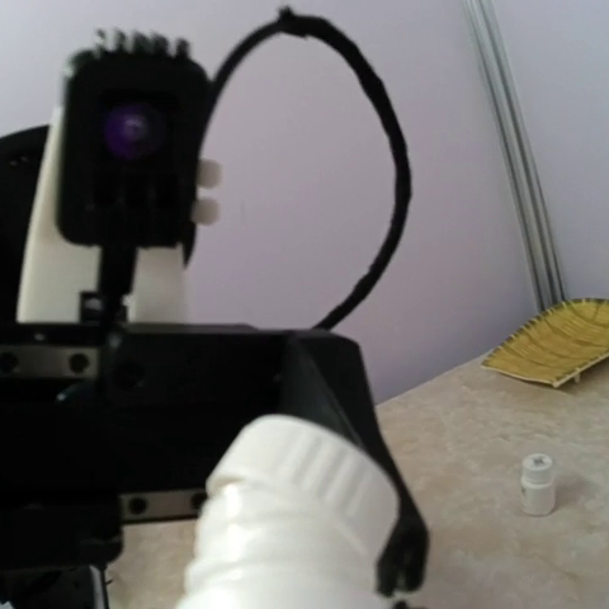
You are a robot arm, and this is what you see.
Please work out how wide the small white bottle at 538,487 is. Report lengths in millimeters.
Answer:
About 30 millimetres across.
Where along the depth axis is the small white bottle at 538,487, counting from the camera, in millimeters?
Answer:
The small white bottle at 538,487 sits about 523 millimetres away.
